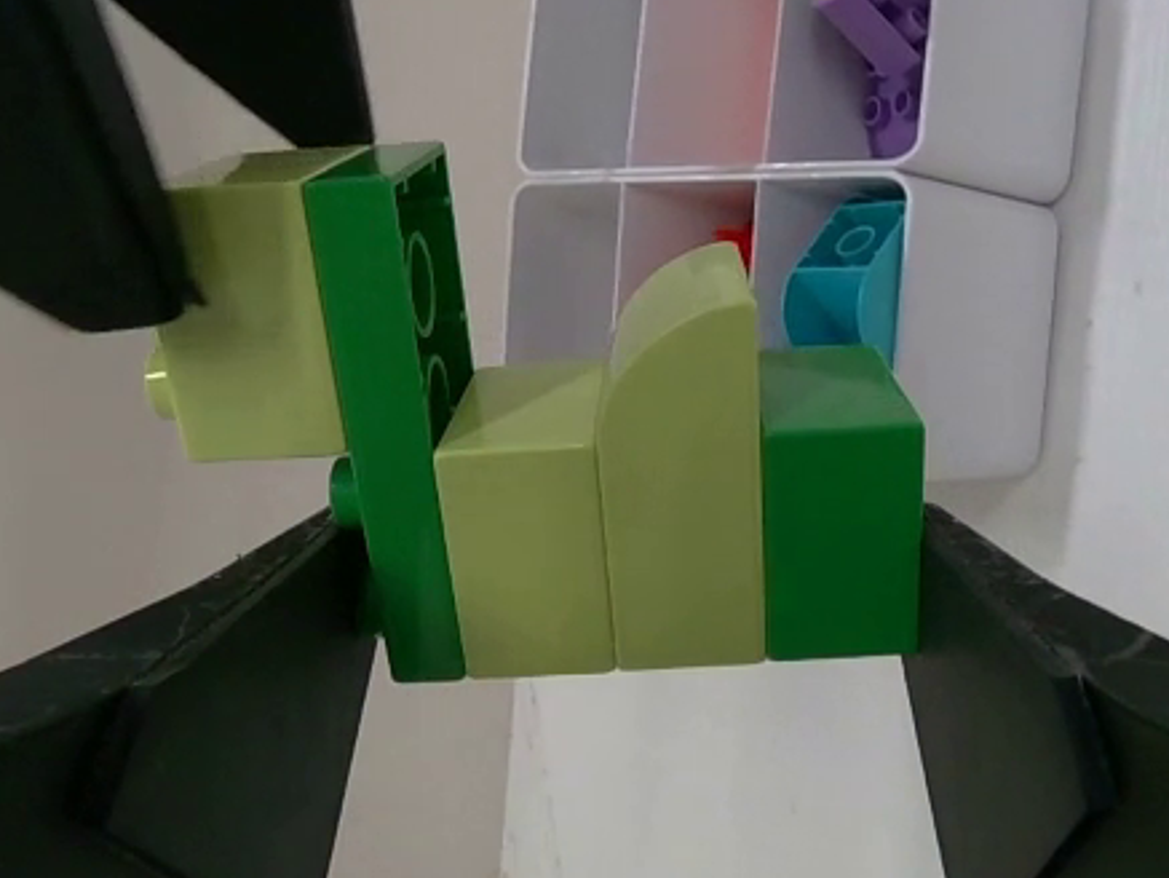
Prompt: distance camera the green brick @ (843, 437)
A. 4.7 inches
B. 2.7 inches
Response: A

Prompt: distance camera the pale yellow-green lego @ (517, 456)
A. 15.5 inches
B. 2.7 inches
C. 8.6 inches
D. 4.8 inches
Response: D

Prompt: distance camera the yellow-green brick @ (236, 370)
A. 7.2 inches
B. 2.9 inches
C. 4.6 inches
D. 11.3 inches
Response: C

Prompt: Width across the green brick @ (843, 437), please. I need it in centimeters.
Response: 1.8 centimeters

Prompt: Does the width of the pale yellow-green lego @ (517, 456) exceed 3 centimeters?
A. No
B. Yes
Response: A

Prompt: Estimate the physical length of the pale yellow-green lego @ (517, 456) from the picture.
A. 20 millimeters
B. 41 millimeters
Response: B

